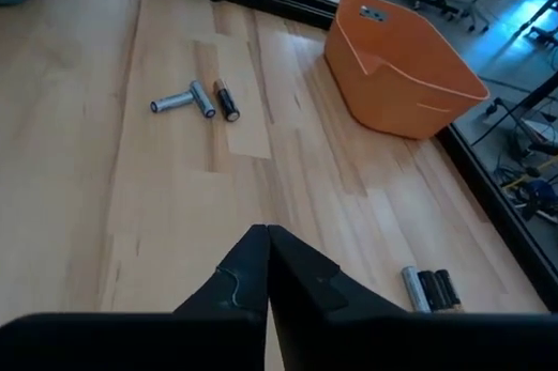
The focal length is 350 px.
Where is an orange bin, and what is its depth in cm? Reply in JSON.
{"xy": [410, 86], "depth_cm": 34.5}
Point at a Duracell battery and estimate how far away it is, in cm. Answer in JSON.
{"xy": [231, 113], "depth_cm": 32.7}
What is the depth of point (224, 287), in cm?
6.7
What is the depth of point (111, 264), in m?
0.21
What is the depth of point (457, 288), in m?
0.29
